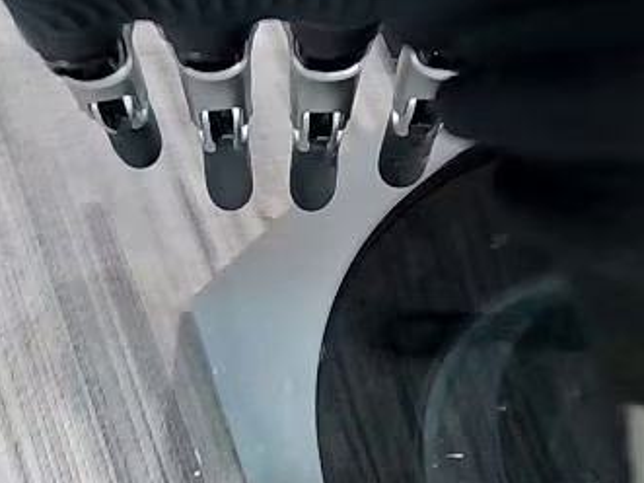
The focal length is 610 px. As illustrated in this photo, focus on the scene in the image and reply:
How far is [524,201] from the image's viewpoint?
0.068 m

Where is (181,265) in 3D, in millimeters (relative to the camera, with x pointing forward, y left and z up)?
(683, 160, -28)

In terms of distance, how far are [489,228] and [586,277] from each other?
11.21 inches

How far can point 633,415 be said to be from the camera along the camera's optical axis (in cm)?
7.1

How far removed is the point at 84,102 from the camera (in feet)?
0.482

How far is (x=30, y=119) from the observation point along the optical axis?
65.3cm

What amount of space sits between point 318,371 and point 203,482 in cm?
23.9

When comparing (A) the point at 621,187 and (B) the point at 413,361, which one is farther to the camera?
(B) the point at 413,361

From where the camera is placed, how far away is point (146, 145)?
174 mm

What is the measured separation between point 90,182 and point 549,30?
665 mm

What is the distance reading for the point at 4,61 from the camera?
66.5 centimetres

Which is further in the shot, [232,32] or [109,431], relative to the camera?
[109,431]

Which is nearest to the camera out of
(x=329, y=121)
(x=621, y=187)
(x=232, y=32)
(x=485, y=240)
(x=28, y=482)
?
(x=621, y=187)

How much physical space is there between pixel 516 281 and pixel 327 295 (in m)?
0.144

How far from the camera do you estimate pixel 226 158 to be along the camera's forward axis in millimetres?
188

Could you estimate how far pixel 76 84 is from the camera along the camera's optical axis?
0.134m

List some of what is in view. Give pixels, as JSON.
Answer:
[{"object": "washer door", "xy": [506, 427]}]

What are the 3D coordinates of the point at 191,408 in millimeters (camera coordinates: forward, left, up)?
(627, 139, -177)
